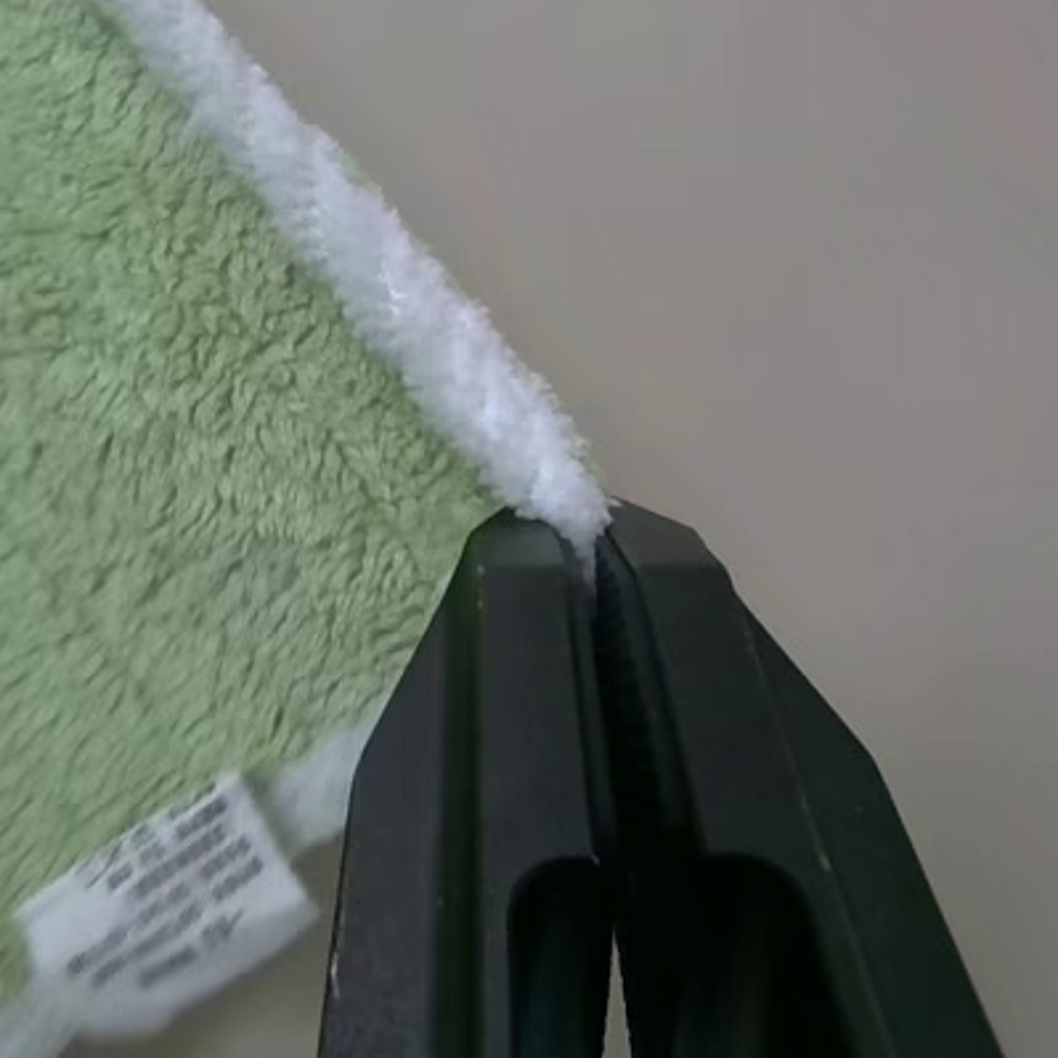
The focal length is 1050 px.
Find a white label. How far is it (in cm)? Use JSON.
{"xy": [163, 879], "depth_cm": 9.3}
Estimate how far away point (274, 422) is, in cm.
10.6
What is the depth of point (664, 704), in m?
0.066
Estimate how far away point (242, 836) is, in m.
0.094
